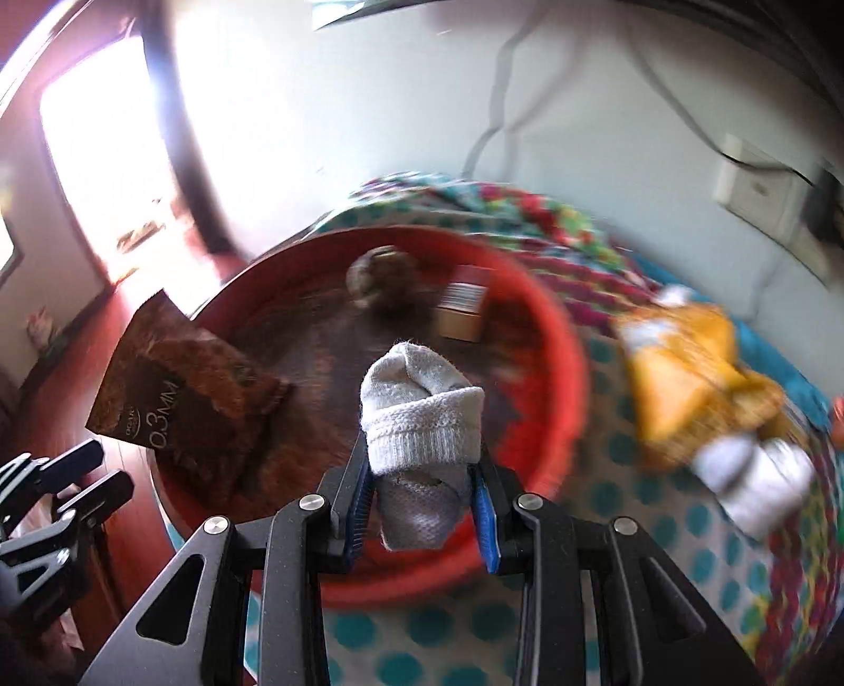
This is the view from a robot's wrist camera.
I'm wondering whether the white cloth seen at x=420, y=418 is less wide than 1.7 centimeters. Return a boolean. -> False
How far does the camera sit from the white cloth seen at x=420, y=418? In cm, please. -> Looks like 9.4 centimeters.
